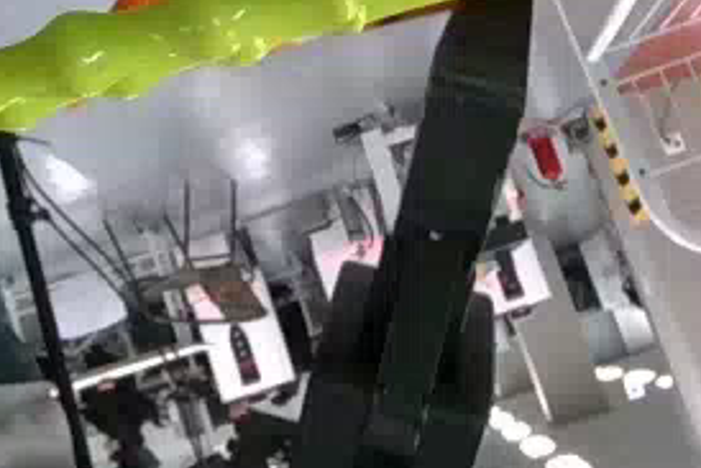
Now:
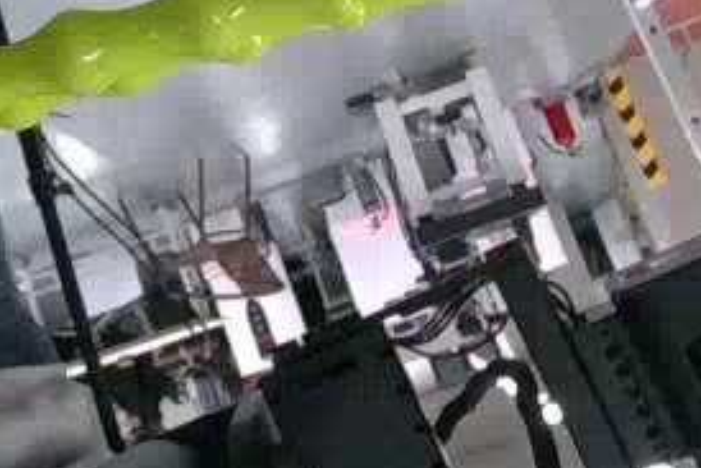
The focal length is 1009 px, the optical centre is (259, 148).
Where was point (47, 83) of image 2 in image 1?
moved
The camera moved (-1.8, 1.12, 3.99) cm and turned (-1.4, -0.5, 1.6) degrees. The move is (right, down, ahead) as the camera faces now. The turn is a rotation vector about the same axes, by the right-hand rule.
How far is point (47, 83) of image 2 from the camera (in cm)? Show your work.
Match in image 1: it moved, so can't triangulate
Depth by eye ~ 15.6 cm
